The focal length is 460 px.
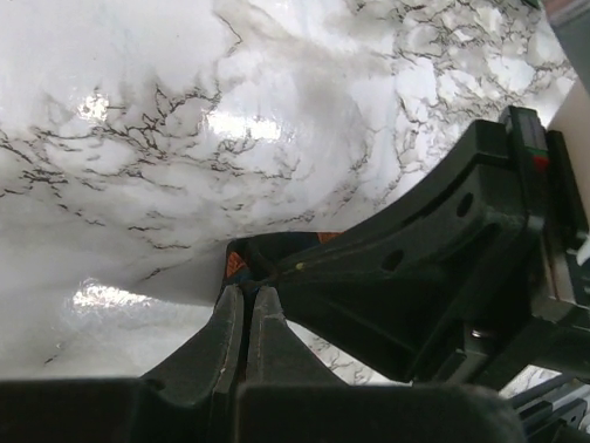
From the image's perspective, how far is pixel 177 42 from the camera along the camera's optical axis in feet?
0.622

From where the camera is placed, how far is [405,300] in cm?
17.2

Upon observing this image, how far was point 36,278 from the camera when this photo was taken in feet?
0.540

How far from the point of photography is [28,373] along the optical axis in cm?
16.6

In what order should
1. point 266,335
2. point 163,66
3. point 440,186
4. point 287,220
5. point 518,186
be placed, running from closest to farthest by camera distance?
1. point 266,335
2. point 518,186
3. point 440,186
4. point 163,66
5. point 287,220

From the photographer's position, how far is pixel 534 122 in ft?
0.516

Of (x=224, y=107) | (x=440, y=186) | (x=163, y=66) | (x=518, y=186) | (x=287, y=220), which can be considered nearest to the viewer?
(x=518, y=186)

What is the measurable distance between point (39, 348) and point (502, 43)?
365 millimetres

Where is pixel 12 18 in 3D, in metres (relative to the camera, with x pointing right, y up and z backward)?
(-0.095, 0.068, -0.151)

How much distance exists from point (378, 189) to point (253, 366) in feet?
0.703

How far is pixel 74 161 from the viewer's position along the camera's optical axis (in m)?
0.169

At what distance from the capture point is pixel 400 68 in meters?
0.283

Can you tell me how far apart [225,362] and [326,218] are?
7.01 inches

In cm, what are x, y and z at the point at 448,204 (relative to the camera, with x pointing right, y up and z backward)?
(4.9, 0.5, -14.8)

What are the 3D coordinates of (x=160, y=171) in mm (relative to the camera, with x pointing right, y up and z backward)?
(-57, 21, -192)

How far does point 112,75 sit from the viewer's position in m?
0.174

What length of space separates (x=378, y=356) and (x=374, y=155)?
0.420 feet

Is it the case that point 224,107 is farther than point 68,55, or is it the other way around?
point 224,107

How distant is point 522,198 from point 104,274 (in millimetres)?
152

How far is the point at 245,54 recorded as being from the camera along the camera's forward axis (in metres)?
0.212

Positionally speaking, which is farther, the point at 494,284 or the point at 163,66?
the point at 163,66

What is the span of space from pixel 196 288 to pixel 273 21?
0.131 meters

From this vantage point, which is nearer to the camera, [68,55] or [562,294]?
[562,294]
